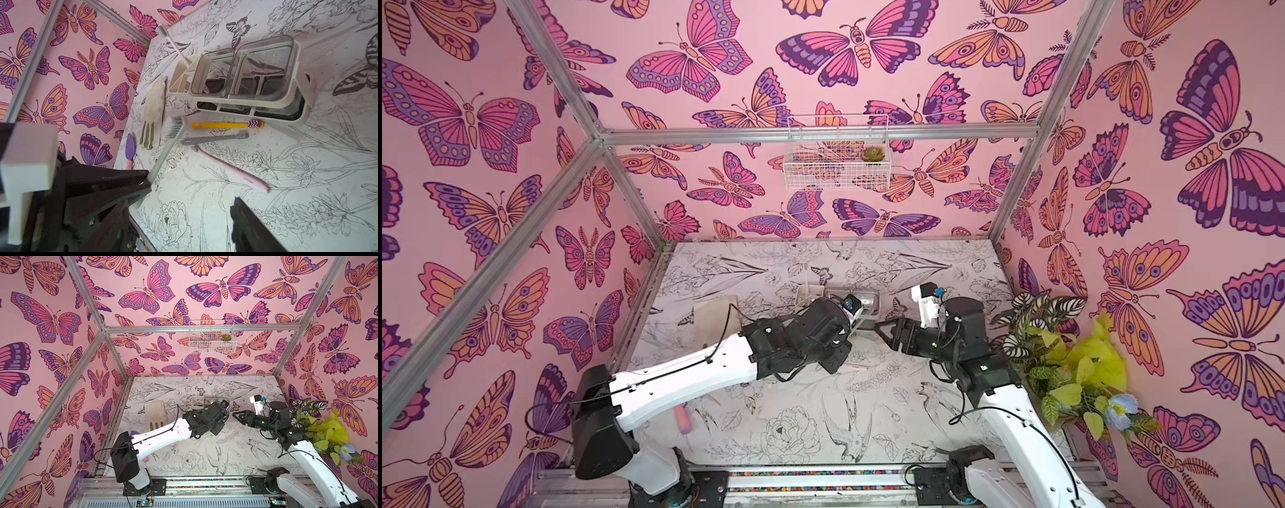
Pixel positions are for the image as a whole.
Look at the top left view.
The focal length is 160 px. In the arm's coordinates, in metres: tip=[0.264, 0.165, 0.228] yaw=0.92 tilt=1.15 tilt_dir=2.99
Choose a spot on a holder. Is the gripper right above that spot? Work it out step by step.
Holder: at (238, 97)
Where the gripper would land: (290, 207)
Error right in the image ≈ -0.004 m
Error up in the image ≈ 0.136 m
Image right, in the arm's axes = (cos(yaw), sin(yaw)) = (cos(0.92), sin(0.92)) = (0.606, 0.796)
Image up, in the arm's axes = (-sin(yaw), cos(yaw)) = (-0.796, 0.606)
Move = error right × image right + error up × image up = -0.004 × (0.606, 0.796) + 0.136 × (-0.796, 0.606) = (-0.111, 0.079) m
Target = tip + move = (0.264, 0.165) + (-0.111, 0.079) = (0.153, 0.244) m
Distance to move = √((-0.111)² + 0.079²) = 0.136 m
Lined up (within 0.02 m)? 0.136 ≥ 0.02, so no
